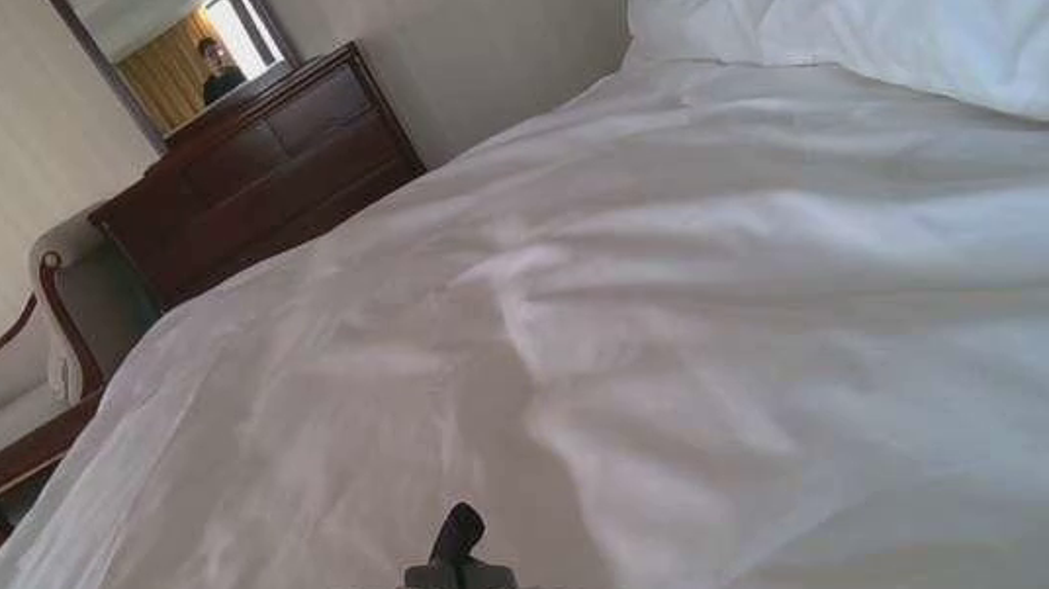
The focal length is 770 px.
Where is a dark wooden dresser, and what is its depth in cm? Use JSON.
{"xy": [276, 171], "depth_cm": 277.8}
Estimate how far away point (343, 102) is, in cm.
268.0
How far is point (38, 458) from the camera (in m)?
1.539
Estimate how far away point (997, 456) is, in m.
0.293
